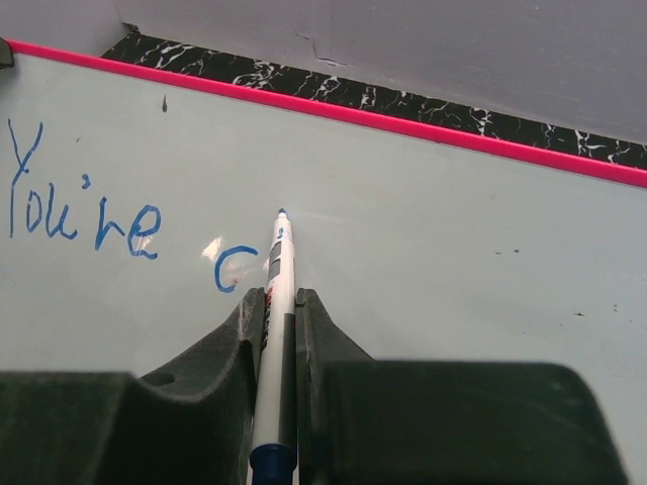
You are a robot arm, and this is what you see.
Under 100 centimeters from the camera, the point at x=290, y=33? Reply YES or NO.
YES.

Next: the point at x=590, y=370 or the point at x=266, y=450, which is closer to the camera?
point at x=266, y=450

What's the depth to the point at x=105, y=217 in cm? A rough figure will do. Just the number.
24

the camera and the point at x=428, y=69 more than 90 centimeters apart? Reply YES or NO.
NO.

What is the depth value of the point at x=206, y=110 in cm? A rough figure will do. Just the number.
21

